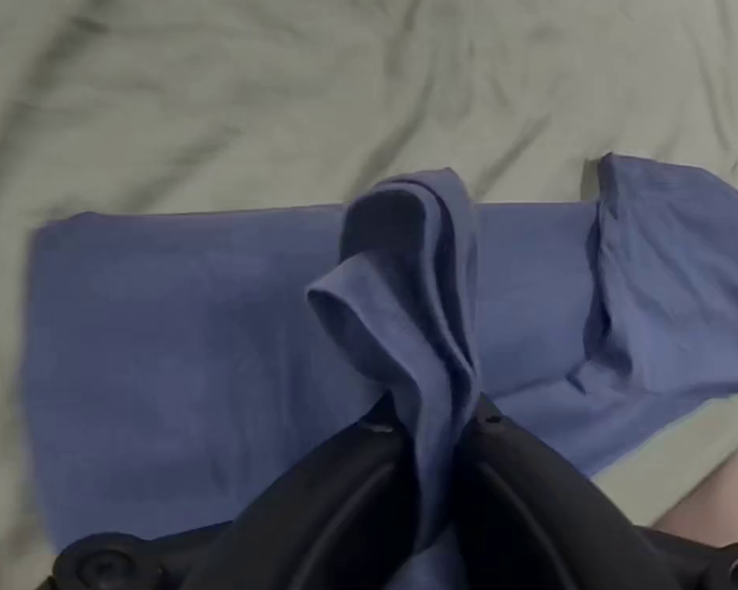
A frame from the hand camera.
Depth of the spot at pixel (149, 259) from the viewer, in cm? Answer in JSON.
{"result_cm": 14.5}

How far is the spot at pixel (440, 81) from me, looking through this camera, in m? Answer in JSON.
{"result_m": 0.205}

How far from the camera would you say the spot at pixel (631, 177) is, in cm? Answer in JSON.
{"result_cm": 22.6}

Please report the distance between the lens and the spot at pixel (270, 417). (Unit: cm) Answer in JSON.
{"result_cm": 15.2}

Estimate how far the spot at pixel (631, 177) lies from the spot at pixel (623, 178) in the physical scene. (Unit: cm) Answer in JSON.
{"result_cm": 0.7}

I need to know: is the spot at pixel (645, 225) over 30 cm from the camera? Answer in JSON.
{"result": false}

